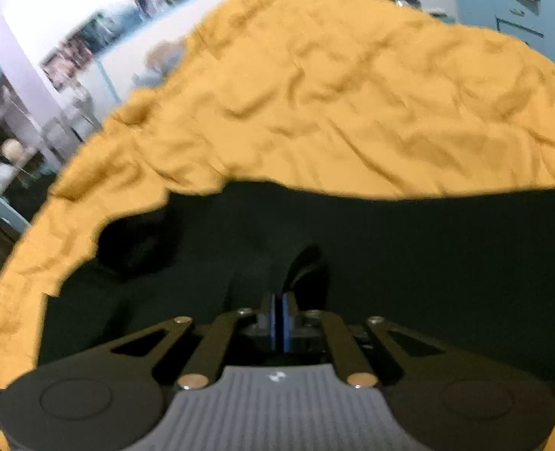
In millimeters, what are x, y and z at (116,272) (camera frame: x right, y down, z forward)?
(-210, 60, 330)

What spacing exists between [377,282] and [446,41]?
0.32m

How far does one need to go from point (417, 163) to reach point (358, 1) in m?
0.39

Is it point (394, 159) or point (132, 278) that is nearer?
point (394, 159)

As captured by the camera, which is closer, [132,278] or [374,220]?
[374,220]

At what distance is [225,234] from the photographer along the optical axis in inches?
11.66

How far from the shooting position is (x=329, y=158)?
327 mm

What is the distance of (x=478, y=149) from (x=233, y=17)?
2.955 feet

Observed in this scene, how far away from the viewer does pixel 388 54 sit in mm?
313

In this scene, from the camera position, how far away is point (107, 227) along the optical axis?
359 millimetres

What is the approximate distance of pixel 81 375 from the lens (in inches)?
1.93

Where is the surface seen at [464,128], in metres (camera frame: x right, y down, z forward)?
(0.169, -0.089, 0.212)

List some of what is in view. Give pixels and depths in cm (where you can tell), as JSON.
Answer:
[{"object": "duvet", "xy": [339, 106], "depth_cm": 35.1}, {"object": "blue cabinet", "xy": [520, 14]}]

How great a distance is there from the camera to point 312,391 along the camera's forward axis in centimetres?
5.2

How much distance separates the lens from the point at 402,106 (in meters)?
0.27

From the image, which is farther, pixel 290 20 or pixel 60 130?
pixel 60 130

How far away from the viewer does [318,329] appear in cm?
9.2

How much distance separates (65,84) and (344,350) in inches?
91.32
